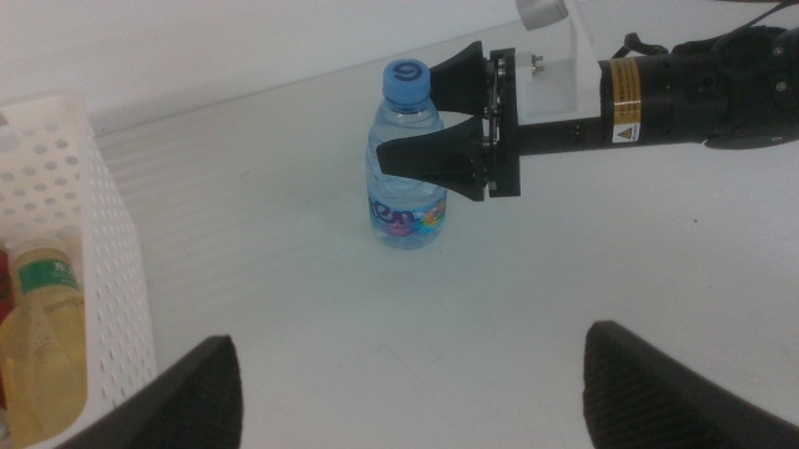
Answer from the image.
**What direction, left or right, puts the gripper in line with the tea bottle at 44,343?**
left

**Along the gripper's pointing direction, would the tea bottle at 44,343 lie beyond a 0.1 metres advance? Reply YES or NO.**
YES

